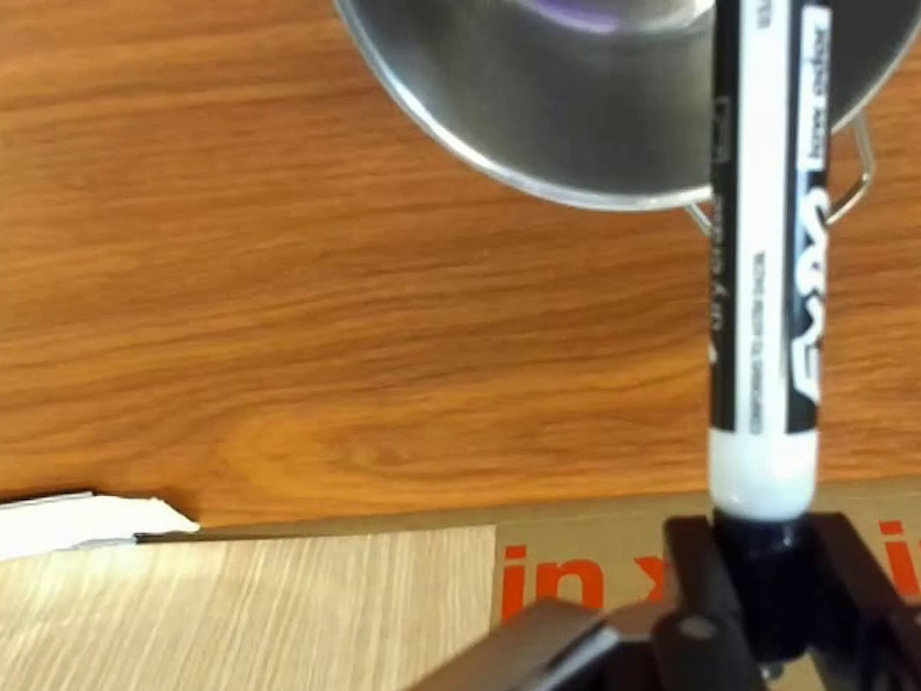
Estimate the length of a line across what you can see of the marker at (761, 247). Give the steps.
Actual span ~ 1.7 cm
Endpoints: (712, 246), (826, 249)
Span in pixels = sqrt((826 - 712)**2 + (249 - 246)**2) = 114 px
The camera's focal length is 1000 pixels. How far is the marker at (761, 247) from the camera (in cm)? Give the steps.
Distance from the camera = focal length * actual span / span in pixels = 1000 * 1.7 / 114 = 14.9 cm
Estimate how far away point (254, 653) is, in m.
0.323
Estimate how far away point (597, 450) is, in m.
0.324
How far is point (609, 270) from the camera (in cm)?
27.4
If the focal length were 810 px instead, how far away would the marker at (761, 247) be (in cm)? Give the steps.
Distance from the camera = focal length * actual span / span in pixels = 810 * 1.7 / 114 = 12.1 cm
